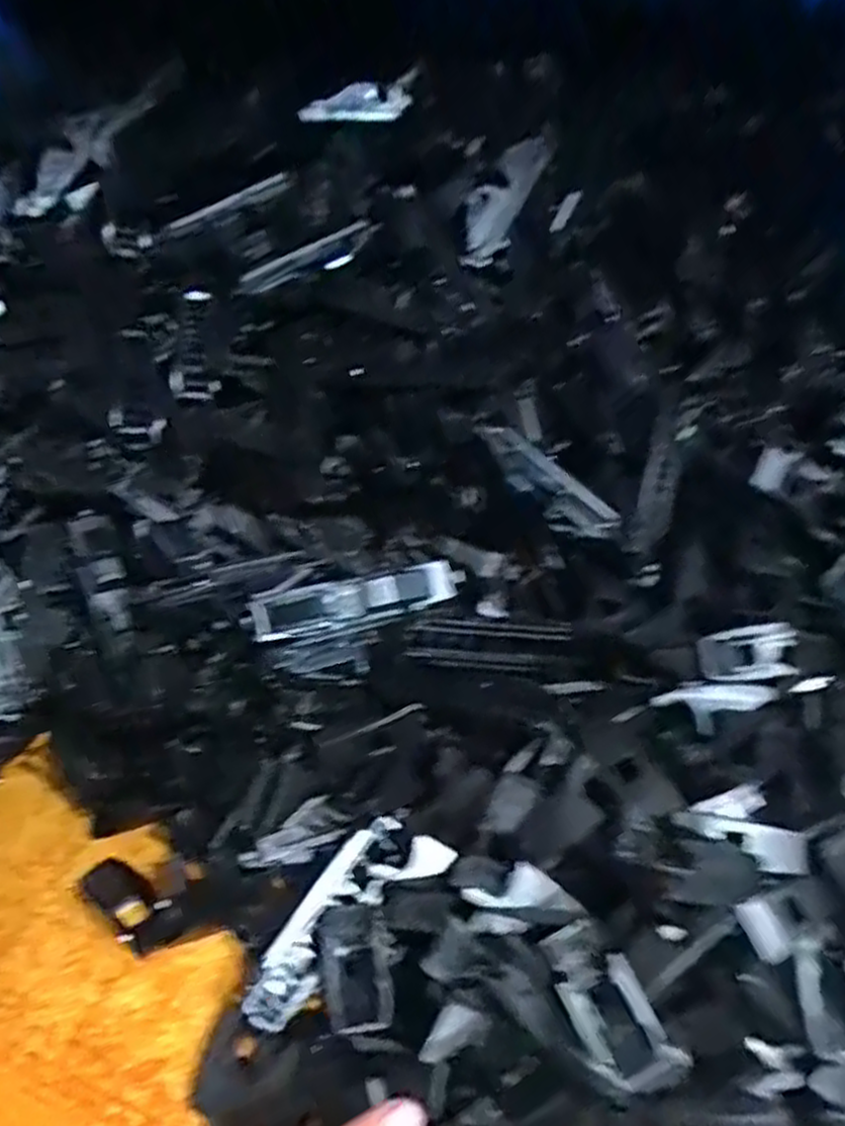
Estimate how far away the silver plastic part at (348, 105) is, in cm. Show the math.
Endpoints: (304, 106), (408, 106)
Real size ≈ 5.8 cm
Size in pixels = 408 - 304 = 104 px
Focal length ≈ 780 px
Depth = focal length × real size / size in pixels = 780 × 5.8 / 104 = 43.5 cm
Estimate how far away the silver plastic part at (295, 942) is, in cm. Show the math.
Endpoints: (394, 817), (254, 1029)
Real size ≈ 8.6 cm
Size in pixels = √((394 - 254)² + (1029 - 817)²) = 254 px
Depth = focal length × real size / size in pixels = 780 × 8.6 / 254 = 26.4 cm
